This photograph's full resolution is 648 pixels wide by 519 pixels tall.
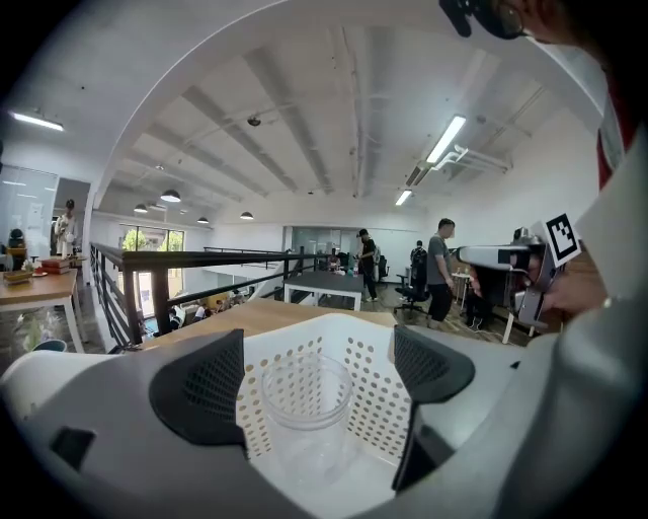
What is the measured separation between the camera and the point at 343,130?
274.2 cm

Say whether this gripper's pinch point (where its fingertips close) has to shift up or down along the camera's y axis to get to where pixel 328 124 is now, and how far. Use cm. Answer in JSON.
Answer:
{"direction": "up", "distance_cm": 281.2}

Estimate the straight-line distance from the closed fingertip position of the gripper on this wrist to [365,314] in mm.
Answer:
762

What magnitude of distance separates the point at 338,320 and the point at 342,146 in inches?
167.39

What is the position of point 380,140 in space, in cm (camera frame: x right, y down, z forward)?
(126.3, -254.0, 275.3)

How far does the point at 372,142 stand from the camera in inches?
112.74

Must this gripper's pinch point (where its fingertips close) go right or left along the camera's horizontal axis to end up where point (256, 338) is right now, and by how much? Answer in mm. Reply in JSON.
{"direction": "left", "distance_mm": 73}

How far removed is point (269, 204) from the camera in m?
6.728

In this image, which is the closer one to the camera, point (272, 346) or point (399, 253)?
point (272, 346)

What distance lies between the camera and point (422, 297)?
2456 millimetres

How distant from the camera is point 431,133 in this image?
2.104 metres

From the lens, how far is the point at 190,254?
2.170ft

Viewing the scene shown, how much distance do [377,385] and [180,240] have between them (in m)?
8.782

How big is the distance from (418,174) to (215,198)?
314.13 inches

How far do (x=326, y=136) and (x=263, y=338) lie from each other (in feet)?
13.276

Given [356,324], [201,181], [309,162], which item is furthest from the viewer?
[201,181]

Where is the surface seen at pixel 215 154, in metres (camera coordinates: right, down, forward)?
(-3.191, -3.048, 3.508)

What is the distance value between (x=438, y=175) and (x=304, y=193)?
5.090 m

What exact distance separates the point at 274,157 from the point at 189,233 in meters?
5.769

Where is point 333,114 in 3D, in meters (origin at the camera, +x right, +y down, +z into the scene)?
(0.218, -2.738, 2.302)

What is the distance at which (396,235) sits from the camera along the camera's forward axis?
5807 millimetres

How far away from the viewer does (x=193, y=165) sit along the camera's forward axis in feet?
12.031

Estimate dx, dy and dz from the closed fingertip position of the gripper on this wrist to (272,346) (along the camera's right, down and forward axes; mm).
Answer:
(-60, 41, 35)

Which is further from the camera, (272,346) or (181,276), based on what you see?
(181,276)

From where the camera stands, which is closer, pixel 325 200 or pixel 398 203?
pixel 398 203

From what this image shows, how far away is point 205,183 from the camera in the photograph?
4747 mm

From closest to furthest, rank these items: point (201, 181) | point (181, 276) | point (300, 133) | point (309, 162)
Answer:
point (300, 133)
point (309, 162)
point (201, 181)
point (181, 276)
